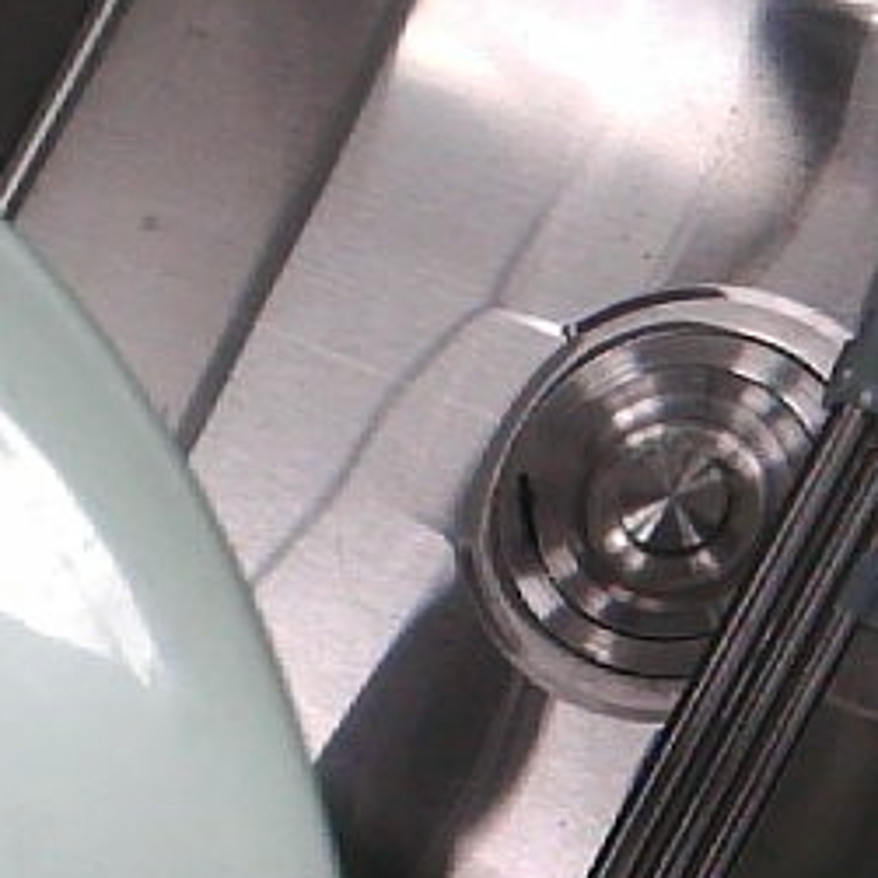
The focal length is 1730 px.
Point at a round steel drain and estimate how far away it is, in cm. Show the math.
Location: (652, 449)
Edge pixels: (533, 678), (732, 292)
Size in pixels = sqrt((732 - 533)^2 + (678 - 292)^2) = 434 px
Actual size ≈ 13.4 cm
Depth = focal length * actual size / size in pixels = 1730 * 13.4 / 434 = 53.4 cm
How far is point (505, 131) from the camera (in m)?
0.58
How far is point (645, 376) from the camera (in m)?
0.54
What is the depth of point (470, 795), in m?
0.53
